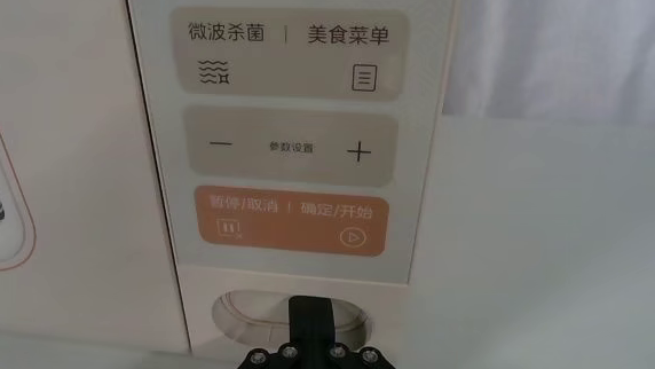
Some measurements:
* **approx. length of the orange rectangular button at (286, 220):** 5.9 cm
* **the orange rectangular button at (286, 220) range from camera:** 13.9 cm
